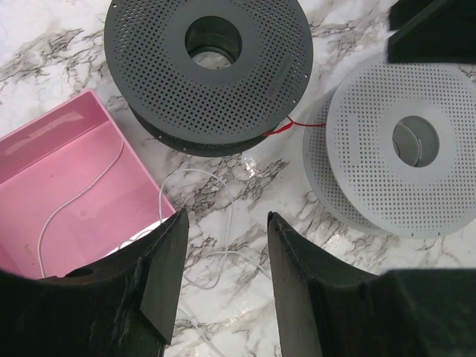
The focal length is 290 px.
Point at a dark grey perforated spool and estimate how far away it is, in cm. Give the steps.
Pixel: (202, 107)
Endpoints: (113, 77), (308, 77)
Apparent size = 308 - 113 = 195 px
Physical size: about 18.4 cm
Distance = focal length * physical size / apparent size = 290 * 18.4 / 195 = 27.4 cm
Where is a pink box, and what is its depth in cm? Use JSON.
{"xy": [55, 155], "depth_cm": 30.2}
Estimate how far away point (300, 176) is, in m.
0.34
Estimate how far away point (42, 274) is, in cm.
28.9
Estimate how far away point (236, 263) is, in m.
0.32
